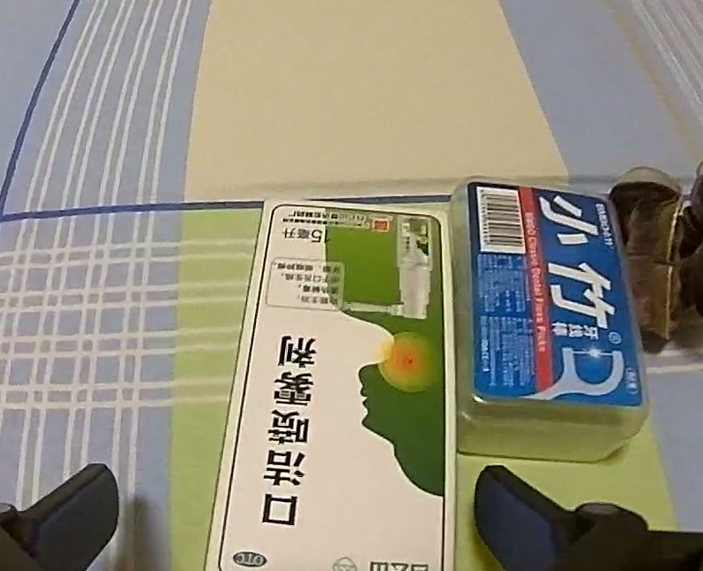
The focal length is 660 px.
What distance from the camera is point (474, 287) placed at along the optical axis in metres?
0.18

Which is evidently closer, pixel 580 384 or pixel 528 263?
pixel 580 384

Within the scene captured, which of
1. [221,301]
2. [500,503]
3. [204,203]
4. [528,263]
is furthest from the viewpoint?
[204,203]

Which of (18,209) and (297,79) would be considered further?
(297,79)

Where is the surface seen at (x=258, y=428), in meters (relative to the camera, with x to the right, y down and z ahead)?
(-0.022, 0.033, 0.152)

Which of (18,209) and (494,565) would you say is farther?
(18,209)

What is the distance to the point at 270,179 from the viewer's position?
0.24 meters

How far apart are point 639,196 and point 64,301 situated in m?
0.19

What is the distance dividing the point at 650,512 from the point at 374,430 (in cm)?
9.3

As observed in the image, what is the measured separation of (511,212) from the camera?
19.8cm

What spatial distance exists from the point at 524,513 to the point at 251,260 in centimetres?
12.8

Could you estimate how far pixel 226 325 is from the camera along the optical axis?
0.663ft

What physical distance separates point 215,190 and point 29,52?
5.29 inches

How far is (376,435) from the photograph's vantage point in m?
0.15

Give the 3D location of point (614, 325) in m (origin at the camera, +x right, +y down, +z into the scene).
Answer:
(0.074, 0.010, 0.175)

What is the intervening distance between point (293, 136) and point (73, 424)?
0.438 feet

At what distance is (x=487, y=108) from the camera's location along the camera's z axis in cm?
26.6

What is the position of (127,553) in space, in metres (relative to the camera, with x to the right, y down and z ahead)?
(-0.060, 0.072, 0.160)

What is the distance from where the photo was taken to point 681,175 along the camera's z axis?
10.02 inches

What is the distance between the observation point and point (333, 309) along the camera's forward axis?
6.79 inches

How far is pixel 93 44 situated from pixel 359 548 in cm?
25.1

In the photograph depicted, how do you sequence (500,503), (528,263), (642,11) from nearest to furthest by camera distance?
(500,503) < (528,263) < (642,11)

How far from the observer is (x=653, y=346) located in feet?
0.68
